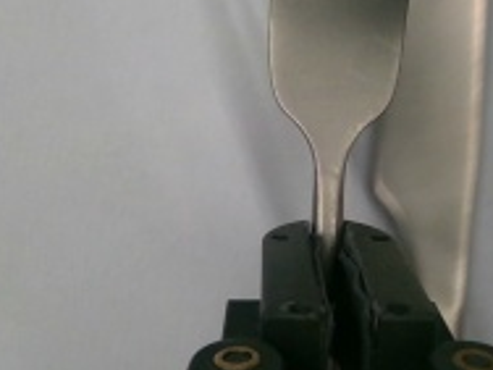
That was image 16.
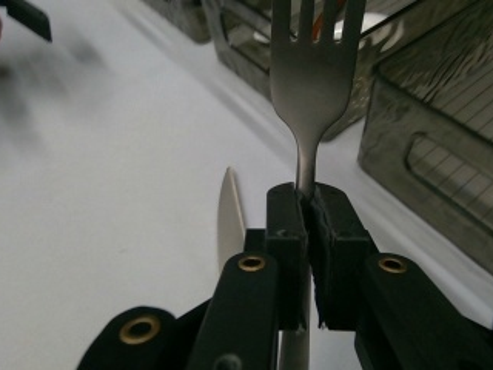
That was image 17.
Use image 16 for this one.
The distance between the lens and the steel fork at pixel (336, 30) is 0.092m.
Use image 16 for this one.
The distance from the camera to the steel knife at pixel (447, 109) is 0.123m.
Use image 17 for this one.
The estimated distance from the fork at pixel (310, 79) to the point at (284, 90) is 0.007m.
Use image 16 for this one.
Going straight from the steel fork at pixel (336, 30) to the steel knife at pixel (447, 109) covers 0.043m.
